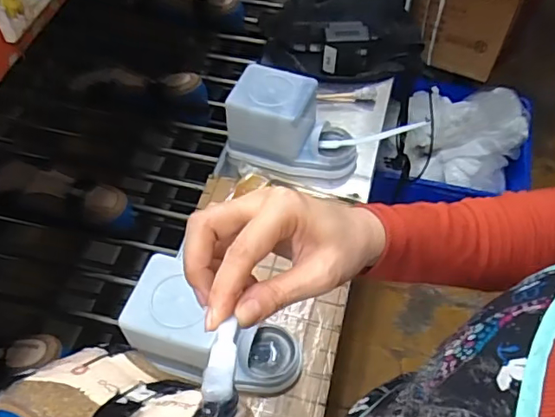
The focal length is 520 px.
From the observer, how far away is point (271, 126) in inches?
30.53

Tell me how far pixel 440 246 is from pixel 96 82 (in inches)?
29.32

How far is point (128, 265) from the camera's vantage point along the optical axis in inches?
42.52

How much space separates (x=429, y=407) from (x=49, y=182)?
70.1cm

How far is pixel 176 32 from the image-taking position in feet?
3.624

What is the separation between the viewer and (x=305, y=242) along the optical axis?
29.6cm

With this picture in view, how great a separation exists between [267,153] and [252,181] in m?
0.083

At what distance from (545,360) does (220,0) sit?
1021 mm

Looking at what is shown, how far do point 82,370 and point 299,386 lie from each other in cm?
34.2

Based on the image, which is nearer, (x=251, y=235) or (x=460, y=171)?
(x=251, y=235)

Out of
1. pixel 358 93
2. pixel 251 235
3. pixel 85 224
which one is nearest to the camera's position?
pixel 251 235

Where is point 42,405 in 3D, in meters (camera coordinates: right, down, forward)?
(-0.129, 0.109, 0.274)

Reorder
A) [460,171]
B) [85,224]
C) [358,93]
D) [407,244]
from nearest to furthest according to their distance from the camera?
[407,244] < [85,224] < [358,93] < [460,171]

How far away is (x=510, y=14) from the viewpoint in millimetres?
1451

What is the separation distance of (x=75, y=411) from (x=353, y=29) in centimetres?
80.2

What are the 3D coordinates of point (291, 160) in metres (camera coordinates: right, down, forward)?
(0.022, -0.068, 0.802)

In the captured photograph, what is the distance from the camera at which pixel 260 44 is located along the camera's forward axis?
1104 mm

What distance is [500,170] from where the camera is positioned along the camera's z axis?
1.509 meters

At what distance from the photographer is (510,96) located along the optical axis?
1.607m

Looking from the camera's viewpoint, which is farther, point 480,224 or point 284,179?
point 284,179

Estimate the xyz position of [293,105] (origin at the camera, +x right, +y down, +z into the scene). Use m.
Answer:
(0.024, -0.139, 0.746)

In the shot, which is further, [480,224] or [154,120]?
[154,120]

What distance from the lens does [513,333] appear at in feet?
0.756
